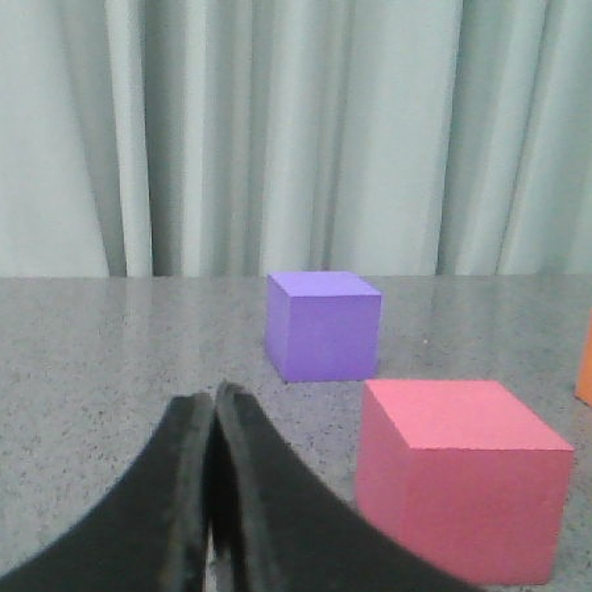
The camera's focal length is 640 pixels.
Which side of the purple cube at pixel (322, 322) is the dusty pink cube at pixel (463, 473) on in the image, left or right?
right
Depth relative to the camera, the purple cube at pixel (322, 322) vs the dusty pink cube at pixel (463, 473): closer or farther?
farther
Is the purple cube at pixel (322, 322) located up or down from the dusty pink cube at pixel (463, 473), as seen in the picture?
up
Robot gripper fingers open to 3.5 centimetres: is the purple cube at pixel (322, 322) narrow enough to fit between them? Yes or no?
No
